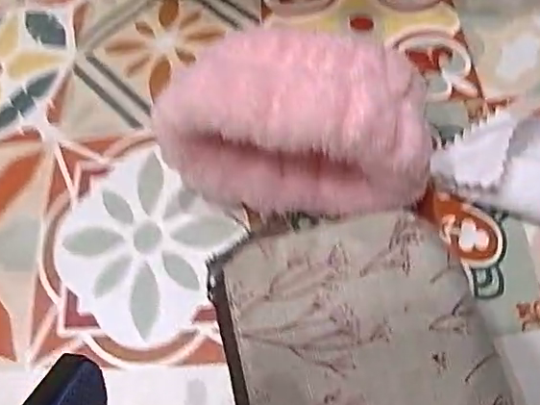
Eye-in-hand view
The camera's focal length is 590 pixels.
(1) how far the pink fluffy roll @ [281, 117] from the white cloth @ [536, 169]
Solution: Somewhere around 0.093 meters.
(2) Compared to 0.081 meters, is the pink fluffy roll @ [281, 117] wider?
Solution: no
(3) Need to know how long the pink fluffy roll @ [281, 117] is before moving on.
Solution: 0.085 meters.
